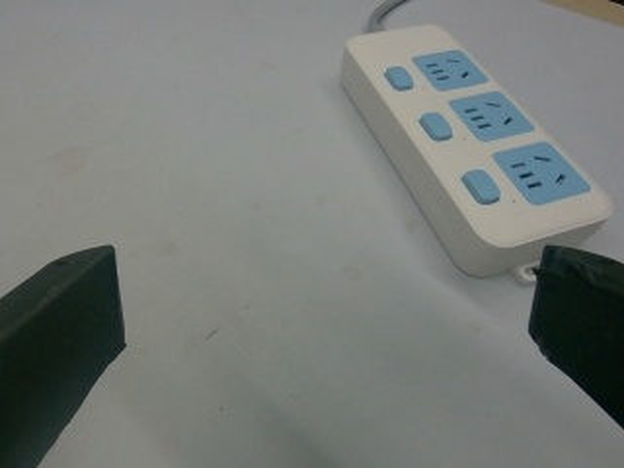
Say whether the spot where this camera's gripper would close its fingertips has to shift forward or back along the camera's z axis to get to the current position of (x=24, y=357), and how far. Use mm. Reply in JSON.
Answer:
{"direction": "back", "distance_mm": 52}

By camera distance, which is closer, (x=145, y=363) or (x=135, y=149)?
(x=145, y=363)

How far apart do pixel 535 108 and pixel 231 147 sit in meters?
0.197

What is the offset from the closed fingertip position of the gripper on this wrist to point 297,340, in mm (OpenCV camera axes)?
(-9, 39, 68)

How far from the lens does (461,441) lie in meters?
0.162

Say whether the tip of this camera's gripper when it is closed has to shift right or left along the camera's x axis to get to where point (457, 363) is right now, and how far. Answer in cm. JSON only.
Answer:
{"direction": "right", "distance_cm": 5.8}

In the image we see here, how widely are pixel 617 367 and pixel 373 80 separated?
20.0 centimetres

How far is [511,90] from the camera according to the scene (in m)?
0.291

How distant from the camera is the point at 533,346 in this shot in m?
0.187

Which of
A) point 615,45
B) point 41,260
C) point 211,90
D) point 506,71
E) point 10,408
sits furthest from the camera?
point 615,45

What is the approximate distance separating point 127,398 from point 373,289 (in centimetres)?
11.3

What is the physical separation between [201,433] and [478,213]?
0.146m

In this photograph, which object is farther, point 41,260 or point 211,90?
point 211,90

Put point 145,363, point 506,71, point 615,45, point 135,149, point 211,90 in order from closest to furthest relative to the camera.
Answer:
1. point 145,363
2. point 135,149
3. point 211,90
4. point 506,71
5. point 615,45

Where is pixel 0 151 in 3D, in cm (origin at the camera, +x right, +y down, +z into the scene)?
(-17.9, -4.8, 23.2)

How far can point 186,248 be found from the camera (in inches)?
7.99

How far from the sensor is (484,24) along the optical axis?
338 mm

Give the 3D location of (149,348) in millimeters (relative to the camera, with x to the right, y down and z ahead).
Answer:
(-68, 48, 174)

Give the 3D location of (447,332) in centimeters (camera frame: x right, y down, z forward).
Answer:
(5.9, 4.3, 18.8)

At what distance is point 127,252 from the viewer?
0.200 metres

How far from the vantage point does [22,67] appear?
277mm

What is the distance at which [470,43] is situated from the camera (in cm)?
32.2

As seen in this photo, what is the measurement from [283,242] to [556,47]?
26.9 centimetres

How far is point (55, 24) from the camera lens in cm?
31.0

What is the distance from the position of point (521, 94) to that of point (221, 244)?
225mm

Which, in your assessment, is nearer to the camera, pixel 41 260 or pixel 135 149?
pixel 41 260

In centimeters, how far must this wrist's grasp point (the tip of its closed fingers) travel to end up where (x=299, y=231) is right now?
10.2
